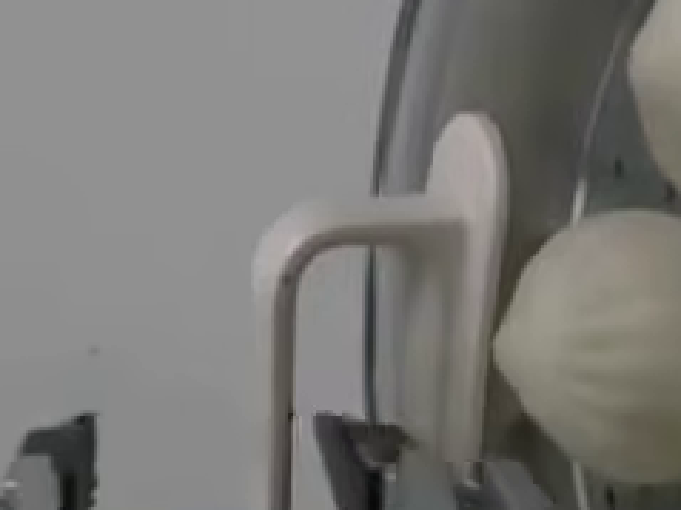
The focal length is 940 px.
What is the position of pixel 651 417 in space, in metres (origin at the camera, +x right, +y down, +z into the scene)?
(0.076, 0.040, 0.254)

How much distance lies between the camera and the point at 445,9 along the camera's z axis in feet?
0.945

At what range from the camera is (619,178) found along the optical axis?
0.307m

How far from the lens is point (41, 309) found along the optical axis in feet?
1.624

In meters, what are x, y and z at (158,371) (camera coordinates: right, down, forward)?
(-0.102, 0.065, 0.516)

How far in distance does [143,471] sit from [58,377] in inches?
2.88

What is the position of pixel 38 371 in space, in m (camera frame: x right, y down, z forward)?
(-0.167, 0.065, 0.501)

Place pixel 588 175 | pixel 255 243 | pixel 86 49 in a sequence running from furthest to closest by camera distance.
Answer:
pixel 255 243 → pixel 86 49 → pixel 588 175

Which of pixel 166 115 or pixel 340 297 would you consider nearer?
pixel 166 115

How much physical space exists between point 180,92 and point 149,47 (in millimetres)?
29

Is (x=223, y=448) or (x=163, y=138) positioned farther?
(x=223, y=448)

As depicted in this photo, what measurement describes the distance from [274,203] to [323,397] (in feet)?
0.372

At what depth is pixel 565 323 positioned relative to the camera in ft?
0.874

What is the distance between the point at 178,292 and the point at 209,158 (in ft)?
0.248

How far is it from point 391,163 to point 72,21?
235 mm

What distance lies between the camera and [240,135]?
50.0 centimetres

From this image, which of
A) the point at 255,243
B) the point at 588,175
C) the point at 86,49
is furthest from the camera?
the point at 255,243

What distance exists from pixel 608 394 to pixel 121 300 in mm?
310

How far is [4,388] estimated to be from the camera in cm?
49.9

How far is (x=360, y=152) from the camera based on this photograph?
511mm

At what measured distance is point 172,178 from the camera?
49.7cm

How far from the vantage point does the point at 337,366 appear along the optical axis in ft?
1.759

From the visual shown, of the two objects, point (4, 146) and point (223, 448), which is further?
point (223, 448)
